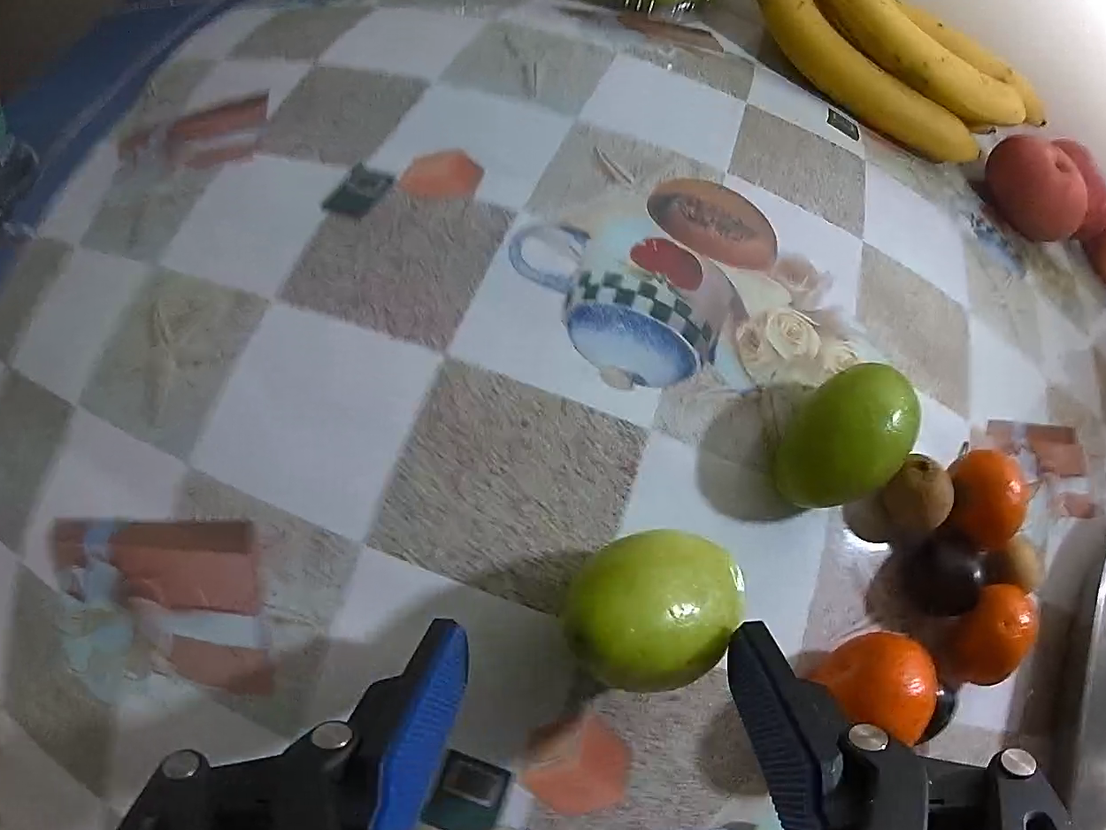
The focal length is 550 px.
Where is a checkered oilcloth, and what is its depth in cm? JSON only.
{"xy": [440, 475], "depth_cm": 14.9}
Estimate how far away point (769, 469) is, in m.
0.167
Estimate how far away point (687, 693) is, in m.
0.146
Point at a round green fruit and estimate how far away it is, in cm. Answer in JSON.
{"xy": [653, 611], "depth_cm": 11.4}
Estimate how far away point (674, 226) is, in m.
0.182
